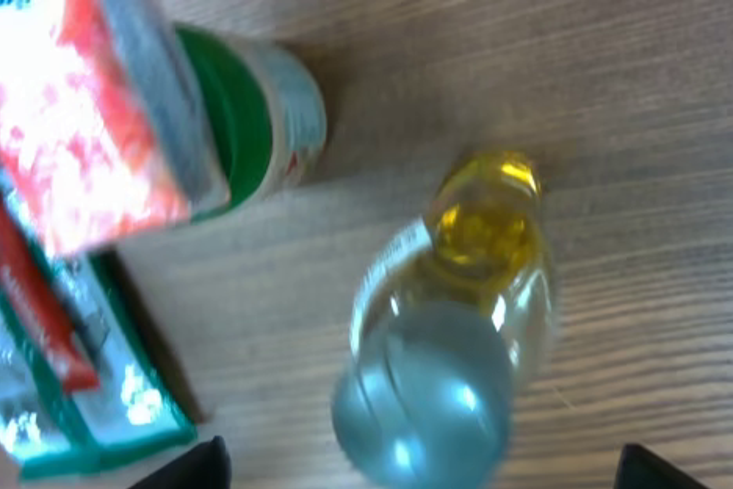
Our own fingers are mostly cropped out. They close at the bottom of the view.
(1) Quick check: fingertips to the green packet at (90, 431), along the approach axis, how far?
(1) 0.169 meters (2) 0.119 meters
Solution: 1
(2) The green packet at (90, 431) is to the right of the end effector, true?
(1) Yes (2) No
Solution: 2
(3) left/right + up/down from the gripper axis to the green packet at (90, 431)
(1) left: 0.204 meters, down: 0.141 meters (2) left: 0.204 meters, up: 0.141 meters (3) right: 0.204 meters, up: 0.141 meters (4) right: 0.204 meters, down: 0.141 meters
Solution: 1
